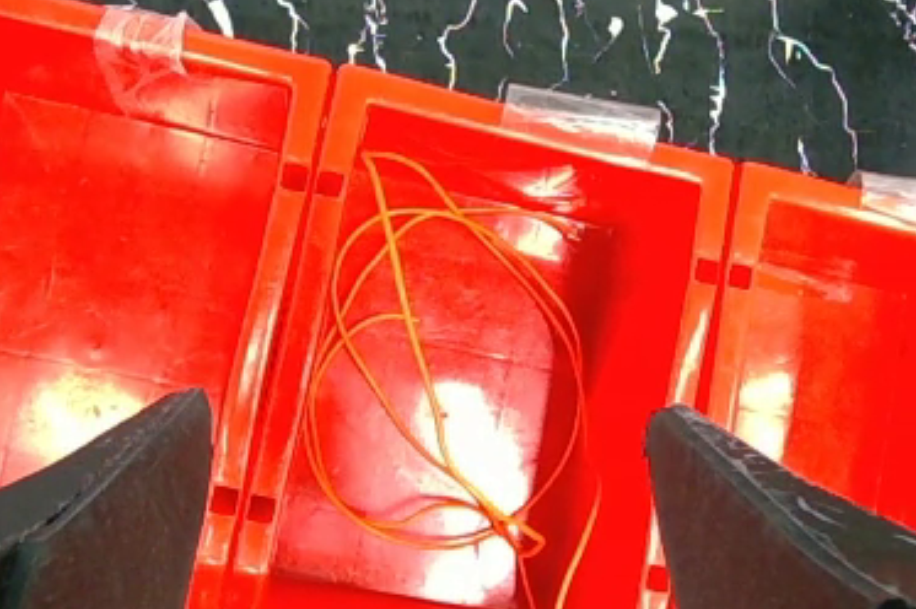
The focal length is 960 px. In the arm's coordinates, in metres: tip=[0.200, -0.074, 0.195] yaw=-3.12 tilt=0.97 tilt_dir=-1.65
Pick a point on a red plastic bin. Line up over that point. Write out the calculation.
Red plastic bin: at (332, 602)
Where the gripper would land: (358, 407)
Error right in the image ~ -0.008 m
Error up in the image ~ -0.062 m
Image right, in the arm's axes = (cos(yaw), sin(yaw)) = (cos(-3.12), sin(-3.12)) = (-1.000, -0.022)
Image up, in the arm's axes = (-sin(yaw), cos(yaw)) = (0.022, -1.000)
Move = error right * image right + error up * image up = -0.008 * (-1.000, -0.022) + (-0.062) * (0.022, -1.000) = (0.007, 0.062) m
Goal = tip + move = (0.200, -0.074) + (0.007, 0.062) = (0.207, -0.012) m
Length of the move = sqrt(0.007**2 + 0.062**2) = 0.062 m
Lined up before the move (within 0.02 m)? 0.062 >= 0.02, so no
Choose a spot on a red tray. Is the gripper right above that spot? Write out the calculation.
Red tray: at (55, 239)
Where the gripper would land: (358, 407)
Error right in the image ~ -0.104 m
Error up in the image ~ 0.054 m
Image right, in the arm's axes = (cos(yaw), sin(yaw)) = (cos(-3.12), sin(-3.12)) = (-1.000, -0.022)
Image up, in the arm's axes = (-sin(yaw), cos(yaw)) = (0.022, -1.000)
Move = error right * image right + error up * image up = -0.104 * (-1.000, -0.022) + 0.054 * (0.022, -1.000) = (0.105, -0.052) m
Goal = tip + move = (0.200, -0.074) + (0.105, -0.052) = (0.305, -0.126) m
Length of the move = sqrt(0.105**2 + (-0.052)**2) = 0.117 m
Lined up (within 0.02 m)? 0.117 >= 0.02, so no
